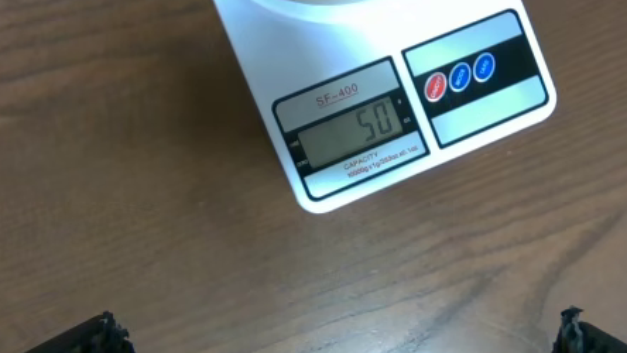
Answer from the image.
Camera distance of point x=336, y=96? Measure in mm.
About 235 mm.
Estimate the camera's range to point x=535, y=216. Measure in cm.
Estimated at 24.5 cm.
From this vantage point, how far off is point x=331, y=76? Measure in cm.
I'd estimate 23.5 cm.
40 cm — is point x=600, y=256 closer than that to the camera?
yes
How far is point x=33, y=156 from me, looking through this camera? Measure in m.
About 0.253 m from the camera.
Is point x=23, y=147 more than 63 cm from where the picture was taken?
no
